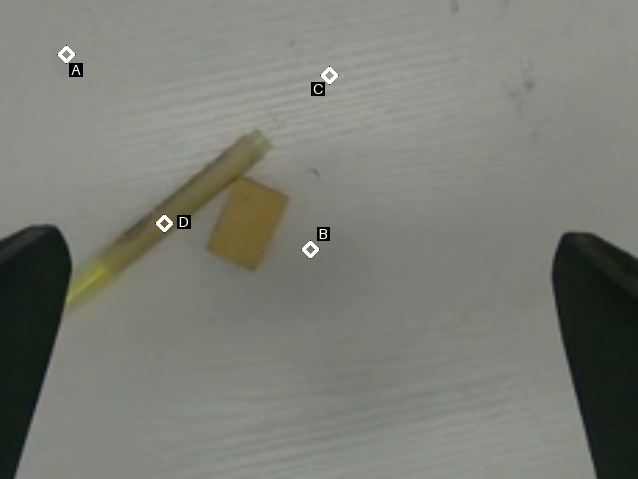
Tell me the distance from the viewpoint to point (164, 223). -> About 33.3 centimeters.
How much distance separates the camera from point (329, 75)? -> The depth is 33.6 centimeters.
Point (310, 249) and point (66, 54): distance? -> Just about 12.7 centimeters.
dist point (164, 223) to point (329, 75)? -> 9.0 centimeters or so.
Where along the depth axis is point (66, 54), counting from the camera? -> That's 33.3 centimeters.
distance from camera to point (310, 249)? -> I'd say 34.2 centimeters.
